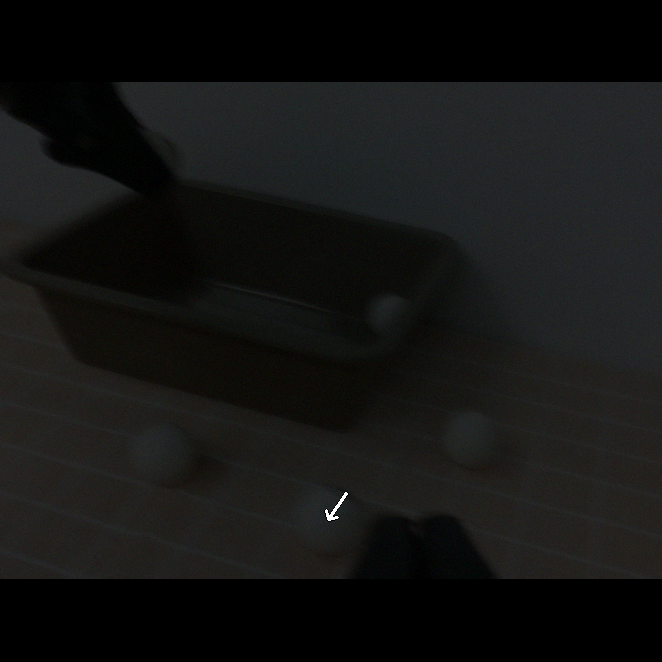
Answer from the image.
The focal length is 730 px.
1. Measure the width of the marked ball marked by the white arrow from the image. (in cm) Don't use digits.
Four centimetres
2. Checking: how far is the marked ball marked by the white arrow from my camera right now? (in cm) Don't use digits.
Forty-three centimetres
